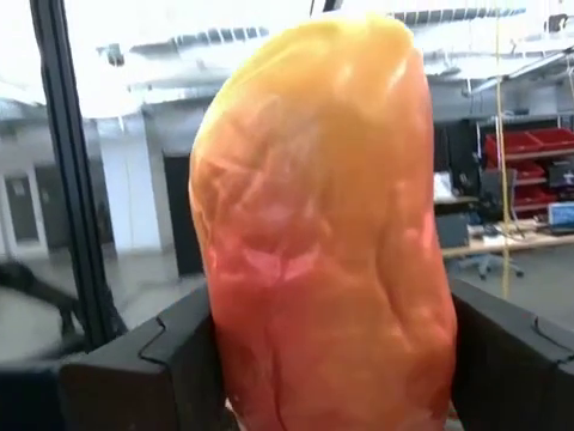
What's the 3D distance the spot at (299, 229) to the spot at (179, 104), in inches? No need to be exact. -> 204 in
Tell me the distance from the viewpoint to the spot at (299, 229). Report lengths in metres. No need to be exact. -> 0.07 m
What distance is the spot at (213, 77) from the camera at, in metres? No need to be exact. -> 4.51 m
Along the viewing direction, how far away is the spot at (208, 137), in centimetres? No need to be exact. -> 8 cm
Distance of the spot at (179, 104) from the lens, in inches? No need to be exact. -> 192 in
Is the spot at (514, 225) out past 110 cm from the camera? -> yes
